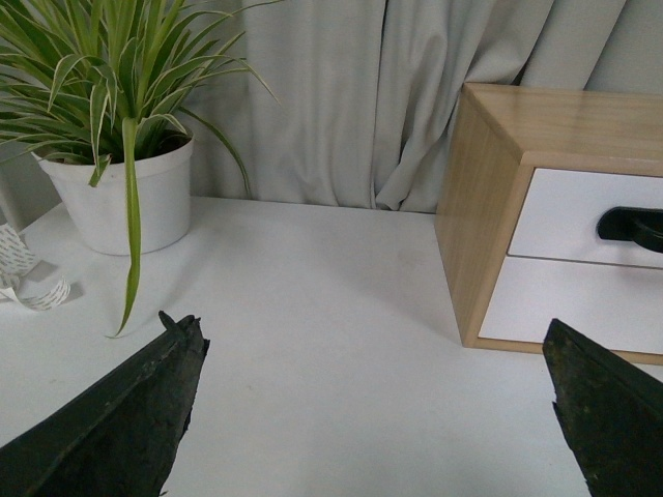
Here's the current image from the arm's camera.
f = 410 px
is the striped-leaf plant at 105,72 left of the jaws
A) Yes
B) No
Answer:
A
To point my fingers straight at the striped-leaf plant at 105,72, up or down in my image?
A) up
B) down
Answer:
A
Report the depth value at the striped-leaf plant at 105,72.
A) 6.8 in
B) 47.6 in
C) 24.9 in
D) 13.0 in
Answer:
D
